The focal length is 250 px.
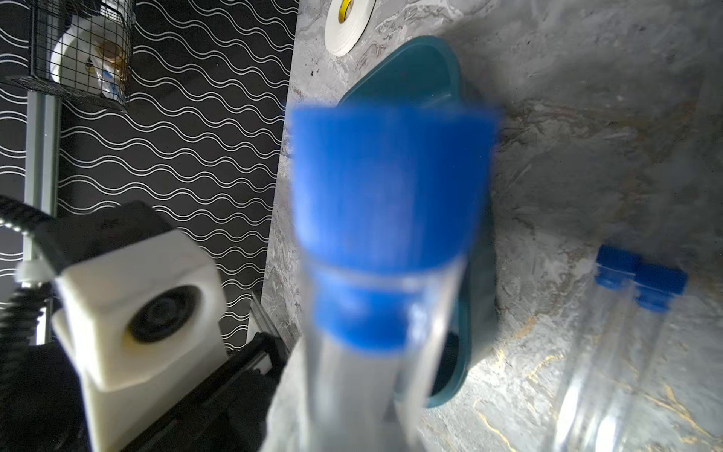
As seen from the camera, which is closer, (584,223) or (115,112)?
(584,223)

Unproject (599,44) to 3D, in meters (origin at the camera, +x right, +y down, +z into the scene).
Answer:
(0.151, -0.100, 0.152)

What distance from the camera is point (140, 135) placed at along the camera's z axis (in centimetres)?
51.1

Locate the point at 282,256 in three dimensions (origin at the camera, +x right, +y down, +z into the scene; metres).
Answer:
(-0.146, 0.070, 0.544)

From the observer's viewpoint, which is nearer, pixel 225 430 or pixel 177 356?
pixel 225 430

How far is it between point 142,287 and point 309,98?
48.0 cm

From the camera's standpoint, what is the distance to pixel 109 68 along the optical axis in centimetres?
36.7

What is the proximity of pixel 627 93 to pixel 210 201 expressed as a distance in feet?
2.205

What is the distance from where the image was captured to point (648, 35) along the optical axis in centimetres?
13.7

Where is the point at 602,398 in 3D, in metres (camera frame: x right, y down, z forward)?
(0.141, 0.092, 0.141)

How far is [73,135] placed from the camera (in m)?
0.460

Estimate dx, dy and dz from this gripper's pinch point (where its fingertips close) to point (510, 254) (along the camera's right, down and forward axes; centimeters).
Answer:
(11.6, -2.8, 8.9)

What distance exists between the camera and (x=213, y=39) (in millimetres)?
552

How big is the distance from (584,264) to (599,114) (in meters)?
0.084

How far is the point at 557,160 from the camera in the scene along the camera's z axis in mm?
166

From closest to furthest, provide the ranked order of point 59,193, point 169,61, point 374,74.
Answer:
point 374,74 < point 59,193 < point 169,61

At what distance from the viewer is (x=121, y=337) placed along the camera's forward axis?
6.7cm

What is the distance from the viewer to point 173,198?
560 mm

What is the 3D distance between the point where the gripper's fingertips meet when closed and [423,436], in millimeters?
198

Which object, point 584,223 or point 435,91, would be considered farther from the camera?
point 435,91

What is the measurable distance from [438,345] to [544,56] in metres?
0.199

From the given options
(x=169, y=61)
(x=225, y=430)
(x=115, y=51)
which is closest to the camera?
(x=225, y=430)

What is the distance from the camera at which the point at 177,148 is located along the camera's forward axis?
0.550 m

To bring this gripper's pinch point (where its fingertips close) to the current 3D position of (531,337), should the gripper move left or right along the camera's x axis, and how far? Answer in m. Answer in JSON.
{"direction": "right", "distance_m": 0.121}

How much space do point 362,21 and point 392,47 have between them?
0.081 meters

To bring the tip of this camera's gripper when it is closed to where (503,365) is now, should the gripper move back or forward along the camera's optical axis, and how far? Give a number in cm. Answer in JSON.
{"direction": "forward", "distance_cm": 8.8}

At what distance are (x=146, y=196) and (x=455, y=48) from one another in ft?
2.014
